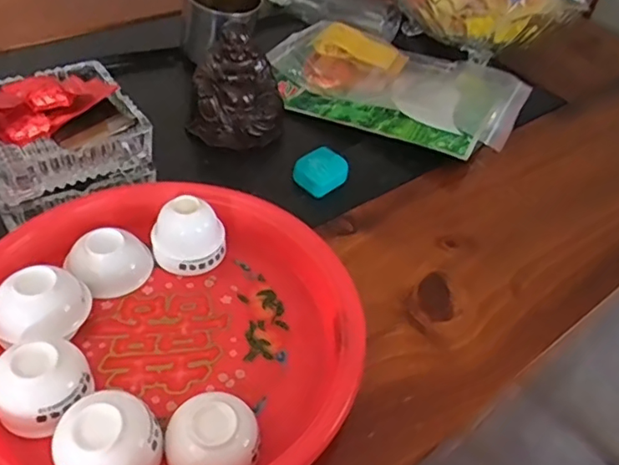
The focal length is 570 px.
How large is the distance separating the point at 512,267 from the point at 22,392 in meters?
0.365

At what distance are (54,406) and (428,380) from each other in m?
0.232

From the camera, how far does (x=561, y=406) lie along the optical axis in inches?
46.65

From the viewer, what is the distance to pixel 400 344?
15.89 inches

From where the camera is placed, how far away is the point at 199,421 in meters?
0.312

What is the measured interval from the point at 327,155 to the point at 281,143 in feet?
0.233

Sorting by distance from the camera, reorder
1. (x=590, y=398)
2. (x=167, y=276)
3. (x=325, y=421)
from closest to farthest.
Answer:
1. (x=325, y=421)
2. (x=167, y=276)
3. (x=590, y=398)

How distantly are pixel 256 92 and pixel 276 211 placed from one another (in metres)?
0.162

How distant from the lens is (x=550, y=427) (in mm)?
1164

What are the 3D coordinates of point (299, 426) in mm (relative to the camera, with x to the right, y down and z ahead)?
(-6, 113, 332)

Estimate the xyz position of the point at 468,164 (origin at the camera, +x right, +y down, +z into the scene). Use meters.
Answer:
(0.151, -0.065, 0.547)

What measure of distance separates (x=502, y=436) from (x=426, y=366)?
849 mm

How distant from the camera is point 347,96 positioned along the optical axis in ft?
2.008

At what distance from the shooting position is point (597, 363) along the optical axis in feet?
3.996

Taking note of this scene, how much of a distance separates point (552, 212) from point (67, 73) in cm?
46.1

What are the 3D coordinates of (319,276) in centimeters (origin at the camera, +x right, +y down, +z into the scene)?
(0.7, 3.2, 41.3)

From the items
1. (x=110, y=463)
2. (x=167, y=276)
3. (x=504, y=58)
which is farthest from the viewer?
(x=504, y=58)

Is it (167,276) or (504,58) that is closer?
(167,276)

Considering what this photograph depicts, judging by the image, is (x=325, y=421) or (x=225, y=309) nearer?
(x=325, y=421)

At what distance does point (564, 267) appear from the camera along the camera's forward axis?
1.594 feet

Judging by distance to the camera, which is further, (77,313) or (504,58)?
(504,58)

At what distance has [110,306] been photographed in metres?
0.393

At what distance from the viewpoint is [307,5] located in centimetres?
73.5
